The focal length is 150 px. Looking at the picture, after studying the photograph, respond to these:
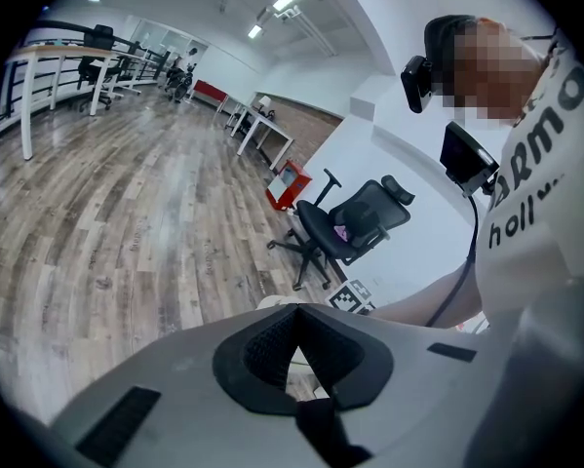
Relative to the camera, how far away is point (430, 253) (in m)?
0.99

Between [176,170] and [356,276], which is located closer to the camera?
[176,170]

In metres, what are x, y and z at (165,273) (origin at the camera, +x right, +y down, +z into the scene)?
(-0.617, 0.193, 0.578)

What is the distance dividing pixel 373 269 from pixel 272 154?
2.85 meters

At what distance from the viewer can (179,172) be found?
1.08 metres

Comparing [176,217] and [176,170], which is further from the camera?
[176,170]

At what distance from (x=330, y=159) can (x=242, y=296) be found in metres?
1.74

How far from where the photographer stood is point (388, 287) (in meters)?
1.22

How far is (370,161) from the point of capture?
1466 millimetres

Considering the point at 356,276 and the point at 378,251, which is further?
the point at 356,276

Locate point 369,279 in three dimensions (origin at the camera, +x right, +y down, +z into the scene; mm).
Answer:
(790, 463, 1353)

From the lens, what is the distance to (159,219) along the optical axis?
714mm

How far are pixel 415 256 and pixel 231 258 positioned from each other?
1.52 meters

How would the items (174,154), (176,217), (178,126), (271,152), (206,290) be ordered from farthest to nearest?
1. (271,152)
2. (178,126)
3. (174,154)
4. (176,217)
5. (206,290)

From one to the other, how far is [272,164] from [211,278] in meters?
2.60

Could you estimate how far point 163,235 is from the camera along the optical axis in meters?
0.68

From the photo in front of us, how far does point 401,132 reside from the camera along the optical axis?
1.10 meters

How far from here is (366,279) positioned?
138.2cm

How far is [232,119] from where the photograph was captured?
3.22m

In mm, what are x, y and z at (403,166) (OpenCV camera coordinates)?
(1143, -701, 1216)

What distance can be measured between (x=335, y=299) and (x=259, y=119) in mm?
2633

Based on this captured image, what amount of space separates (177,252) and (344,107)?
2523 millimetres

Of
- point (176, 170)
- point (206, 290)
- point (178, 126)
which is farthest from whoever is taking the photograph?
point (178, 126)
